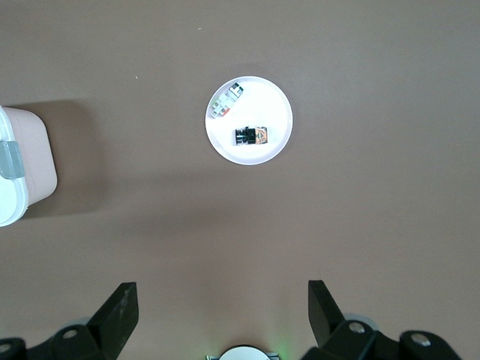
### How far are the orange switch at x=250, y=135 and the white box at x=22, y=157 from each other? [m]
0.440 m

### Report the depth value at the orange switch. [m]
0.630 m

### I'm about to grab the pink plate. How wide is it? [m]
0.186 m

